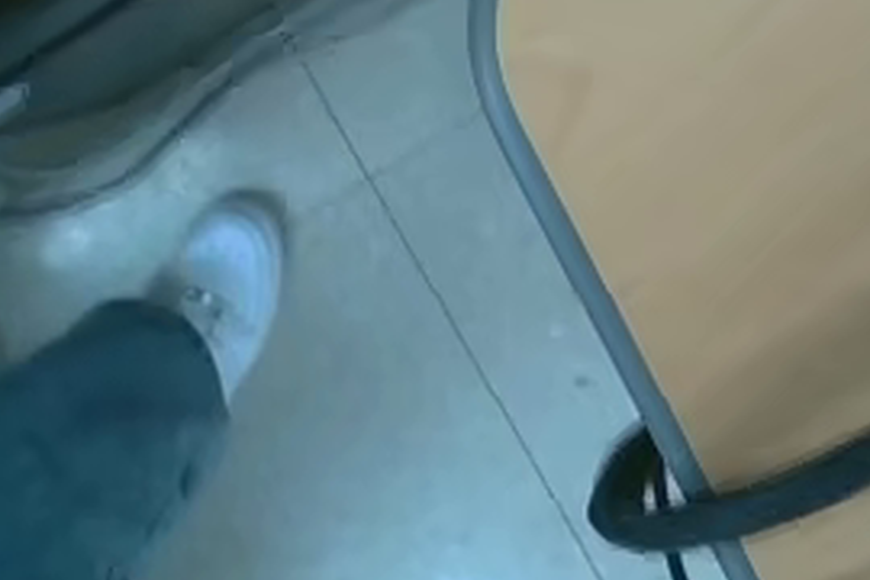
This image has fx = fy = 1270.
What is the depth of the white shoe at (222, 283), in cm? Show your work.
Real size ≈ 9.9 cm
Edges: (178, 254), (272, 316)
Size in pixels = √((272 - 178)² + (316 - 254)²) = 113 px
Distance from the camera = focal length × real size / size in pixels = 1270 × 9.9 / 113 = 111.3 cm
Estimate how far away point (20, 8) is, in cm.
54.6
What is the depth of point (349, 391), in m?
1.168
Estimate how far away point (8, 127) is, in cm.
83.9
